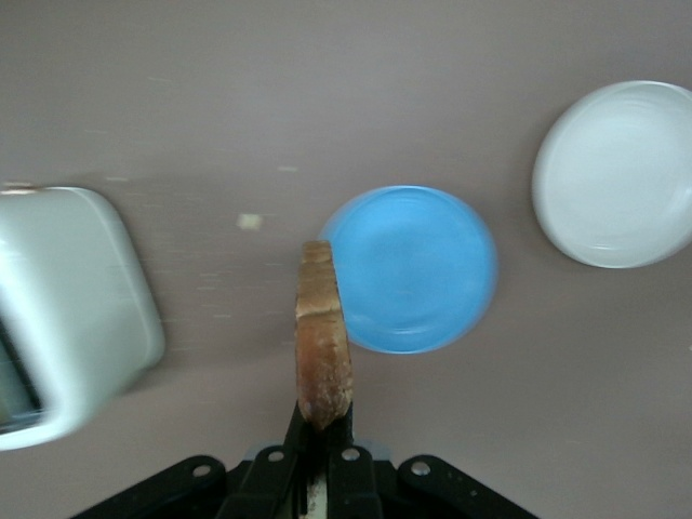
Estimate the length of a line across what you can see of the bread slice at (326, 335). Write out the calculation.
Physical size ≈ 1.8 cm
Endpoints: (294, 337), (346, 335)
Size in pixels = √((346 − 294)² + (337 − 335)²) = 52 px
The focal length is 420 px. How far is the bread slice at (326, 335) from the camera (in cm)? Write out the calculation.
Distance = focal length × physical size / size in pixels = 420 × 1.8 / 52 = 14.5 cm
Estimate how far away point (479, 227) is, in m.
0.47
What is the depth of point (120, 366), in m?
0.43
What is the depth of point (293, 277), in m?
0.50
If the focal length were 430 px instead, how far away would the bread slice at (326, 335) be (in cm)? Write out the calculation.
Distance = focal length × physical size / size in pixels = 430 × 1.8 / 52 = 14.9 cm
